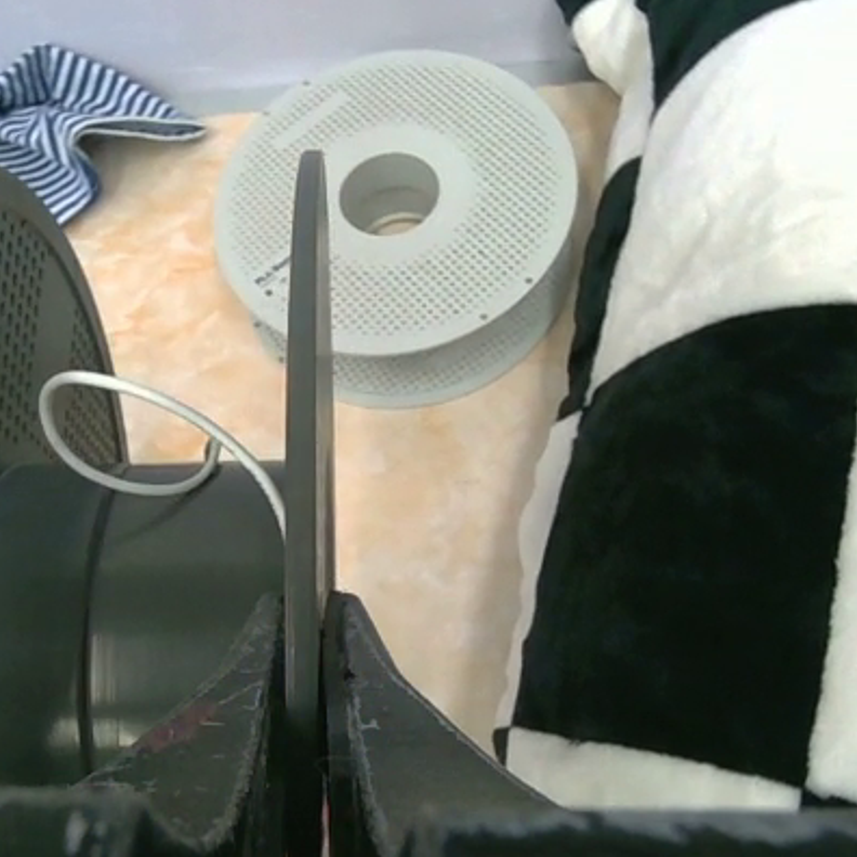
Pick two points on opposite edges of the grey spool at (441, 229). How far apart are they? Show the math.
Actual size ≈ 19.2 cm
Opposite edges: (215, 229), (570, 229)
Size in pixels = 570 − 215 = 355 px
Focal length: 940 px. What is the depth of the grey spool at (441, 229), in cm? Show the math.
Depth = focal length × actual size / size in pixels = 940 × 19.2 / 355 = 50.8 cm
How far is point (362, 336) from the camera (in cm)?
48.1
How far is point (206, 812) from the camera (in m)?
0.070
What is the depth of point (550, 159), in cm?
49.7
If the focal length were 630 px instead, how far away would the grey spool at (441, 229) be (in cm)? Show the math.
Depth = focal length × actual size / size in pixels = 630 × 19.2 / 355 = 34.1 cm
